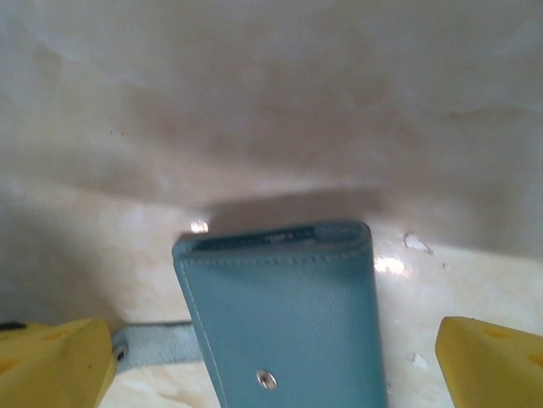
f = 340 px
the move, not forward, that aims the claw at the dark strip? Use inches.
Answer: left 0.0 inches, up 0.4 inches
Is the gap between the fingertips and the card holder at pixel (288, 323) smaller than 0.39 inches?
Answer: nope
how far forward must the claw go to be level with the dark strip
Use inches.
Answer: about 1.4 inches
